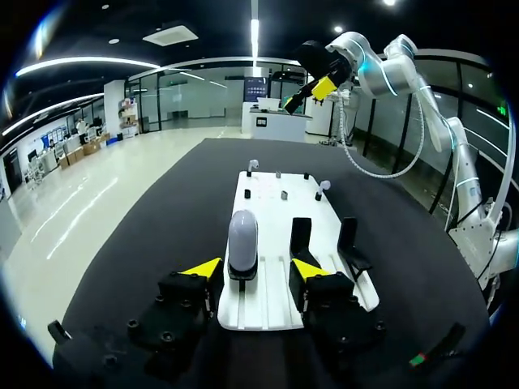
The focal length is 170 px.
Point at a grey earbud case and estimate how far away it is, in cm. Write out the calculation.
Position in the image: (242, 241)
Edge pixels: (243, 210), (243, 271)
Size in pixels = 271 - 210 = 61 px
Real size ≈ 5.0 cm
Depth = focal length · real size / size in pixels = 170 · 5.0 / 61 = 13.9 cm
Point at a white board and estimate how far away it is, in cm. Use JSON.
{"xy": [268, 311], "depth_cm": 12.0}
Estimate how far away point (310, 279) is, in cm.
7.9
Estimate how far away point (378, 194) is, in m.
0.328
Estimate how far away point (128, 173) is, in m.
1.971
